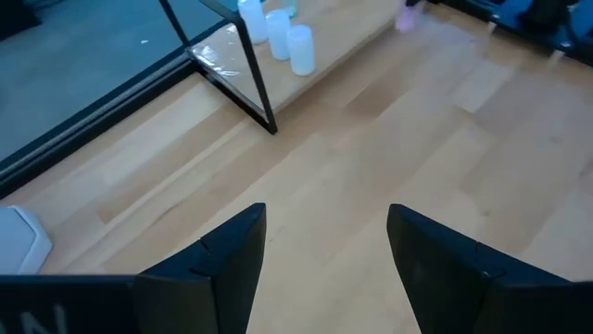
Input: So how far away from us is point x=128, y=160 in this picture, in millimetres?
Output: 437 millimetres from the camera.
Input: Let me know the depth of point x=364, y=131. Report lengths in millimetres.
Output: Close to 422 millimetres.
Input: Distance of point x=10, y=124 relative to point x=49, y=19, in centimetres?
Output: It comes to 102.8 centimetres.
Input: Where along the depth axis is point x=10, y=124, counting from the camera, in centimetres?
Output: About 168.6 centimetres.
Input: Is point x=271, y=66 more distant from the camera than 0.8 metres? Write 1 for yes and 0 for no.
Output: 0
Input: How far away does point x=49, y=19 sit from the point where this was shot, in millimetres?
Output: Its depth is about 2203 millimetres.
